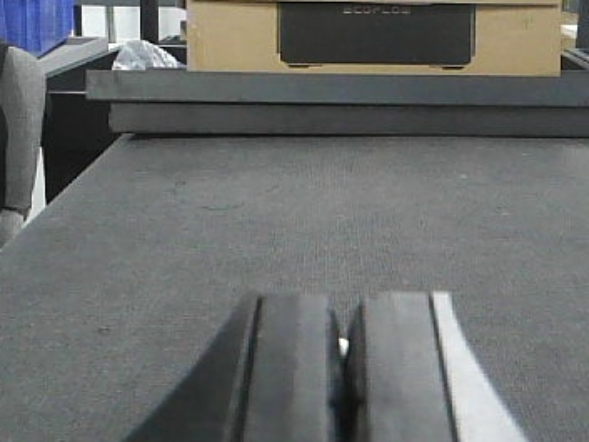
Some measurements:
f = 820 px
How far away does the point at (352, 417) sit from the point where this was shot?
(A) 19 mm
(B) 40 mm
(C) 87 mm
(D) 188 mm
(C)
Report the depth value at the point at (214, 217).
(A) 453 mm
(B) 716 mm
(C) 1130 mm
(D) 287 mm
(B)
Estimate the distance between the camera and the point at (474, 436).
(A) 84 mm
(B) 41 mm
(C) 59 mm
(A)
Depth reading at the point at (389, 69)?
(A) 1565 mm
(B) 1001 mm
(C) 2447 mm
(B)
